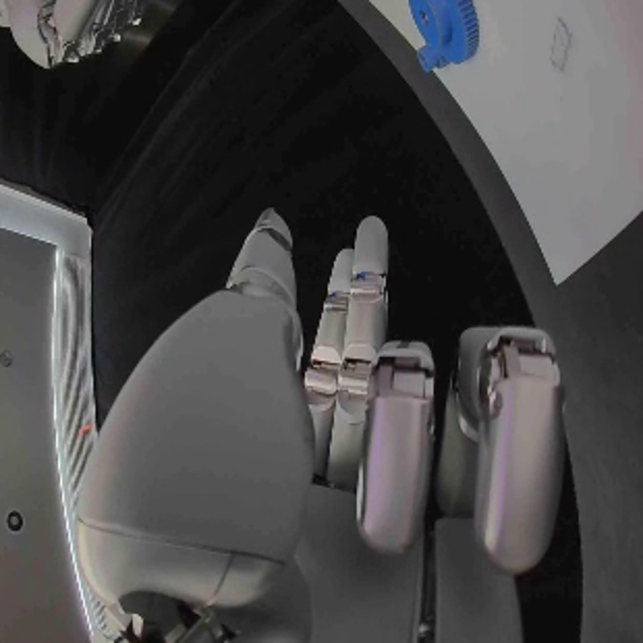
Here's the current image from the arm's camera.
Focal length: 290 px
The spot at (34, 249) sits 0.796 metres from the camera.
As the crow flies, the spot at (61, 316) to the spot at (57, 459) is 0.495 metres.
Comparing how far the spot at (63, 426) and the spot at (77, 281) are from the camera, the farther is the spot at (77, 281).
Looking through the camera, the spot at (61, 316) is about 0.881 metres away.
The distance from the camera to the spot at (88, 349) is 0.966 metres.
